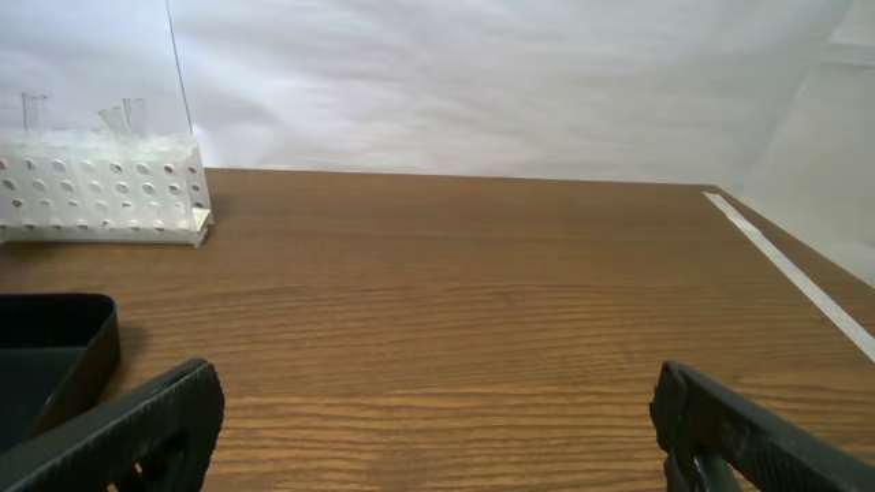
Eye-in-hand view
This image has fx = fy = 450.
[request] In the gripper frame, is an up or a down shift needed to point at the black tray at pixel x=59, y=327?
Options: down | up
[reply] down
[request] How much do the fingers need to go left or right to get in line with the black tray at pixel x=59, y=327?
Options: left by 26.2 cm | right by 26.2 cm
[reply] left by 26.2 cm
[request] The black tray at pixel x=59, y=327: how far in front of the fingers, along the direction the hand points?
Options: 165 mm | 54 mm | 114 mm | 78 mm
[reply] 165 mm
